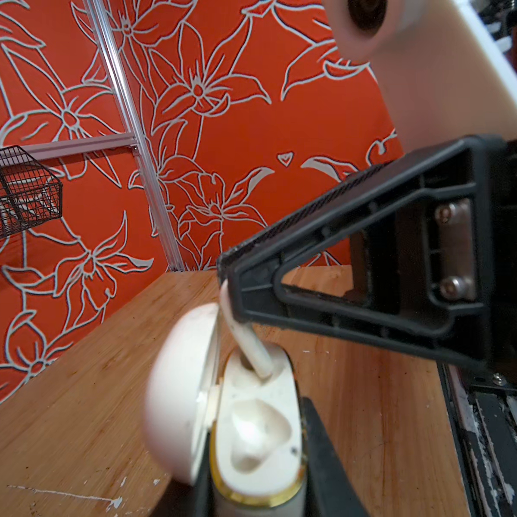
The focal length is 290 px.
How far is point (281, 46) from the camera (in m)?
0.66
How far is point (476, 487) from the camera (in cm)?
26.1
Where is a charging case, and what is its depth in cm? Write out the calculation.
Position in the image: (238, 406)
Edges: (144, 409), (299, 409)
Size in the image = 299 − 144 = 155 px
Real size ≈ 3.6 cm
Distance = focal length × real size ÷ size in the image = 290 × 3.6 ÷ 155 = 6.7 cm
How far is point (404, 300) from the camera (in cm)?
9.6
